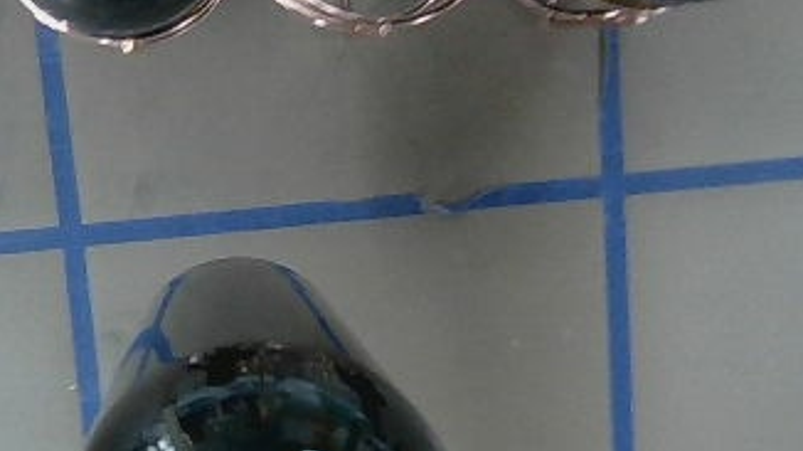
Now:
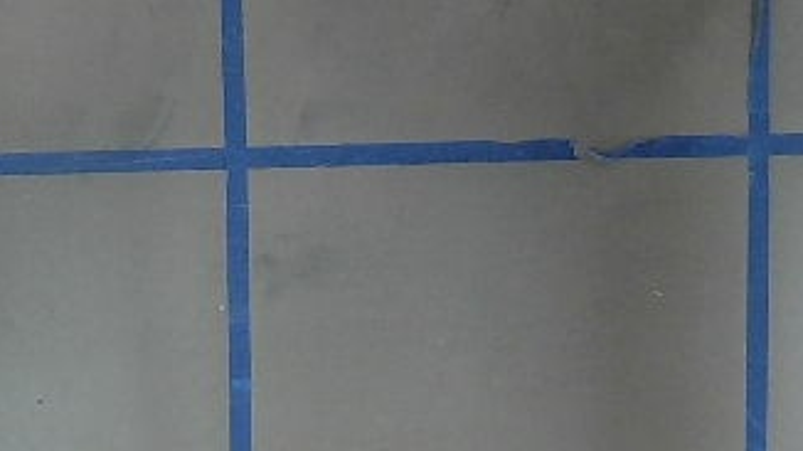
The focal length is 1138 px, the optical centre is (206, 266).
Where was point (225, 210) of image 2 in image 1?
[66, 290]
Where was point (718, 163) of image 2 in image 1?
[571, 208]
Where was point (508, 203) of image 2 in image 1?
[356, 263]
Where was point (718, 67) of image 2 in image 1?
[567, 108]
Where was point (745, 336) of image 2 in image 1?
[606, 379]
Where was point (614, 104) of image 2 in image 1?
[460, 154]
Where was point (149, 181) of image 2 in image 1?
out of view
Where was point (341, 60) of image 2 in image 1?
[172, 129]
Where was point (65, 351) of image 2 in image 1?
out of view
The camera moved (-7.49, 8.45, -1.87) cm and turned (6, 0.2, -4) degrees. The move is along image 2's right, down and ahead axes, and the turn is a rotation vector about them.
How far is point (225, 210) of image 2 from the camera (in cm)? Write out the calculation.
Match in image 1: (66, 290)
Lens distortion: small
Without the rotation = (66, 290) rotated by (-6, -0.2, 4) degrees = (55, 400)
Parallax in y = 400 - 210 = 190 px
Pixels from centre = 400 - 266 = 134 px
Depth = (focal length · move down - pixels from centre · move ahead) / parallax = (1138 · 8.45 - 134 · (-1.87)) / 190 = (9616.1 - (-250.58)) / 190 = 9866.68 / 190 = 51.9 cm
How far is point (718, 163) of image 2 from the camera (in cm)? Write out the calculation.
Match in image 1: (571, 208)
Lens distortion: small
Without the rotation = (571, 208) rotated by (-6, -0.2, 4) degrees = (566, 353)
Parallax in y = 353 - 163 = 190 px
Pixels from centre = 353 - 266 = 87 px
Depth = (focal length · move down - pixels from centre · move ahead) / parallax = (1138 · 8.45 - 87 · (-1.87)) / 190 = (9616.1 - (-162.69)) / 190 = 9778.79 / 190 = 51.5 cm
